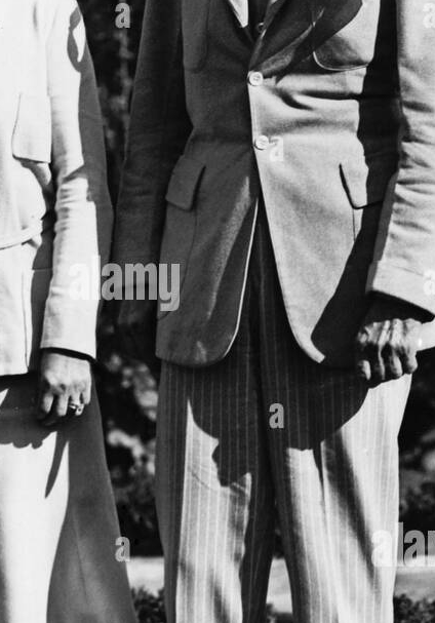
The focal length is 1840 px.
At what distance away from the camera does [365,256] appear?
10.8 feet

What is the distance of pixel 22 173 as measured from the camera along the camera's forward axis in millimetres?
3442

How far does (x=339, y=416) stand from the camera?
10.9ft

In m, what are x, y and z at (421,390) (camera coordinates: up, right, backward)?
(-0.30, 0.77, -7.01)

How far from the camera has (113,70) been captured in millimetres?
6503

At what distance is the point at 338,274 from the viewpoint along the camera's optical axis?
3301 mm

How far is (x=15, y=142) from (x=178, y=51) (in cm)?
37

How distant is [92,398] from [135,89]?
0.60 metres

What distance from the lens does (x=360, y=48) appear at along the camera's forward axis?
3300mm

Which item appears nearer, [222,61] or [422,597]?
[222,61]

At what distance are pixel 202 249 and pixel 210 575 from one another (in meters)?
0.60

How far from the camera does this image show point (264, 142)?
3313mm

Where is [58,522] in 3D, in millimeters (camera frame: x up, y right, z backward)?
(-407, -305, -3530)

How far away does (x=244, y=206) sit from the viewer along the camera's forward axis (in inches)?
131

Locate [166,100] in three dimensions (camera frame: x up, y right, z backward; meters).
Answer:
(0.41, -0.10, -3.56)

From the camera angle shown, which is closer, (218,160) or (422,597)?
(218,160)

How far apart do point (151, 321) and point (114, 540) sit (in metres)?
0.44

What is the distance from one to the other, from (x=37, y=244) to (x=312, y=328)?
569mm

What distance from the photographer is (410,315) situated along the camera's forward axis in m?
3.23

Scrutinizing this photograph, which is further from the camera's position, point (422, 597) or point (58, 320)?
point (422, 597)

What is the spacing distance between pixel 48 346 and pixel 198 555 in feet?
1.56
